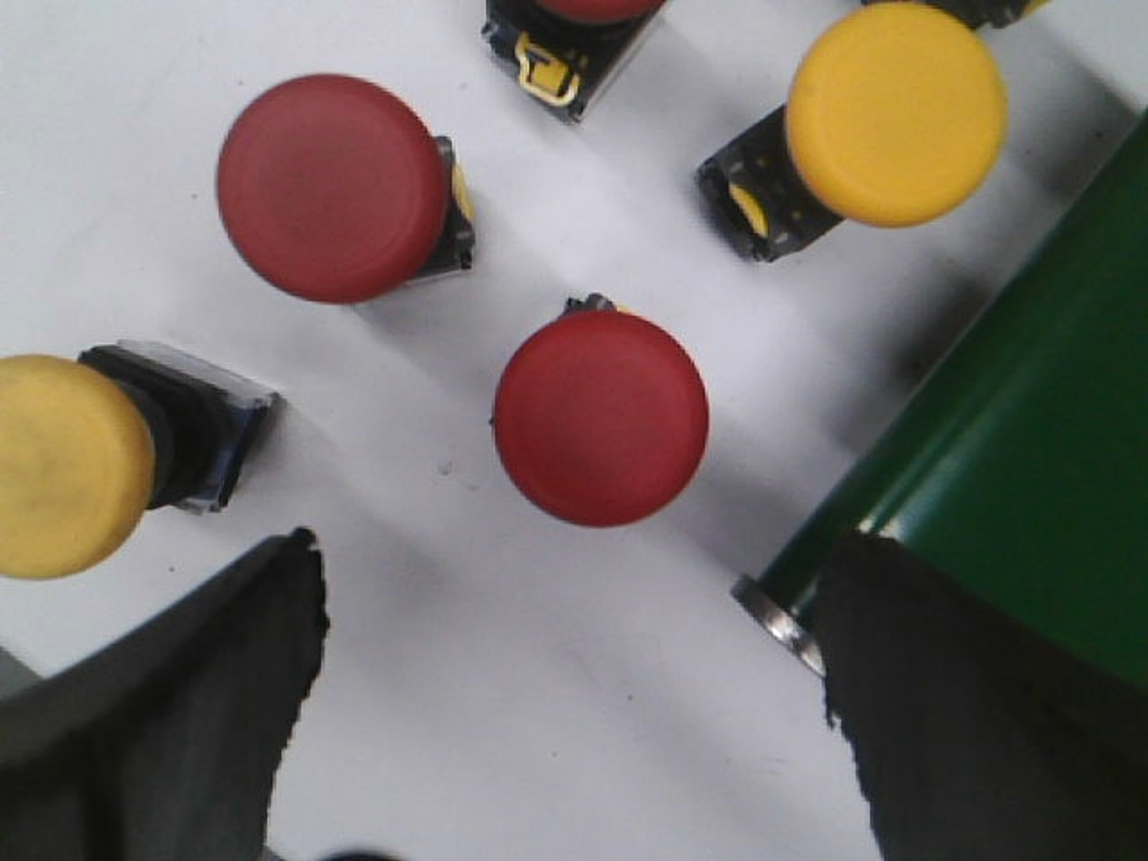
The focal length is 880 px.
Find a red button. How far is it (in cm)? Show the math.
Pixel: (332, 178)
Opposite edges: (280, 85), (383, 292)
Apparent span = √((383 - 280)² + (292 - 85)²) = 231 px
Physical span ≈ 3.8 cm
Depth = focal length × physical span / apparent span = 880 × 3.8 / 231 = 14.5 cm
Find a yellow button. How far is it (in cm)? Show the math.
Pixel: (899, 103)
Opposite edges: (817, 194), (974, 36)
Apparent span = √((974 - 817)² + (194 - 36)²) = 223 px
Physical span ≈ 3.8 cm
Depth = focal length × physical span / apparent span = 880 × 3.8 / 223 = 15.0 cm
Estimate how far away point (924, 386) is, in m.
0.174
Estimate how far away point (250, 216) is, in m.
0.149
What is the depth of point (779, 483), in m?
0.234
